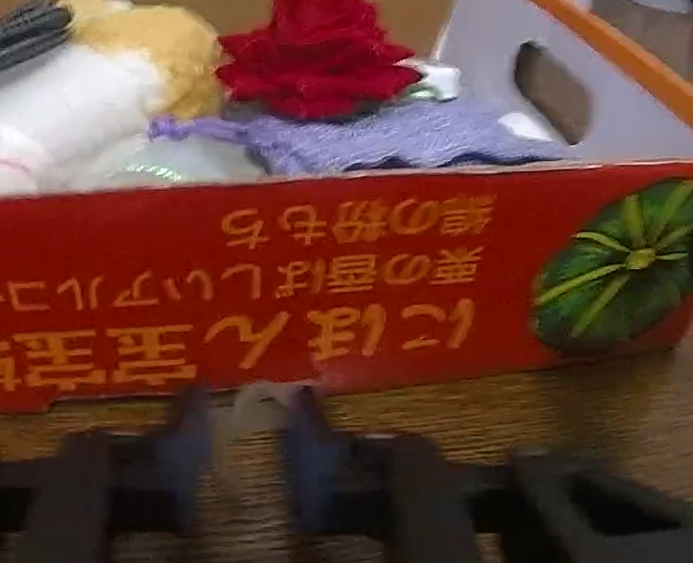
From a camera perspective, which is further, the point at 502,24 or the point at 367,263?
the point at 502,24

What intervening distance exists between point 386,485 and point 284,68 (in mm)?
142

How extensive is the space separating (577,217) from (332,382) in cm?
7.4

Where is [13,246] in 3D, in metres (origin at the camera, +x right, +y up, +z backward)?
(-0.068, 0.007, -0.133)

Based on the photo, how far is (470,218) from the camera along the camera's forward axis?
0.154 m

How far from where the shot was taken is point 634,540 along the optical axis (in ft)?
0.236

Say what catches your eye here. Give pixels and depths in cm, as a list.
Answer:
- small white strip (257, 408): 17.2 cm
- purple knitted pouch (377, 141): 18.8 cm
- red cardboard box (87, 322): 15.0 cm

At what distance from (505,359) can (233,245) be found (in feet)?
0.286

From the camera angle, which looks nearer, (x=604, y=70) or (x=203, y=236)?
(x=203, y=236)

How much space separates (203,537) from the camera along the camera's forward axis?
150mm

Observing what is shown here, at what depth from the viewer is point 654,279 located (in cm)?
18.4

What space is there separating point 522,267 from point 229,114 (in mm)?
108

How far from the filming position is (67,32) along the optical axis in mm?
188

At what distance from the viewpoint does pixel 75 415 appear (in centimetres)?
17.1

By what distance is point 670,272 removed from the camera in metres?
0.183

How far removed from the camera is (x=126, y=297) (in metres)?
0.148

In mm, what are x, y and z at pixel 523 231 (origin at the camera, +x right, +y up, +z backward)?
(41, 11, -160)

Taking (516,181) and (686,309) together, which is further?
(686,309)
